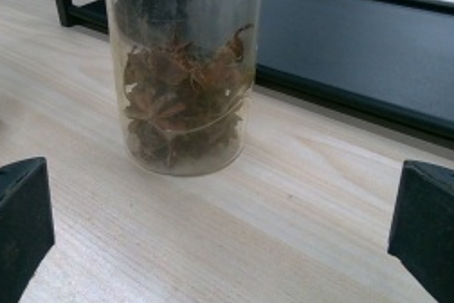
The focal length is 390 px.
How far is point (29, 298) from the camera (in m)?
0.14
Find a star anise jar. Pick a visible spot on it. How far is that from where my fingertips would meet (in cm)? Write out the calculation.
Where the fingertips would meet: pixel (214, 171), depth ≈ 11.2 cm
Star anise jar: pixel (184, 67), depth ≈ 16.0 cm
Ahead = object depth - fingertip depth = 16.0 - 11.2 = 4.8 cm
Right of the fingertips ≈ -0.8 cm
Down from the fingertips ≈ -3.9 cm
Distance = √(ahead² + right² + down²) = √(4.8² + (-0.8)² + (-3.9)²) = 6.2 cm
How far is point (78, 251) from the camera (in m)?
0.15
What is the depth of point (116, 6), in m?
0.15
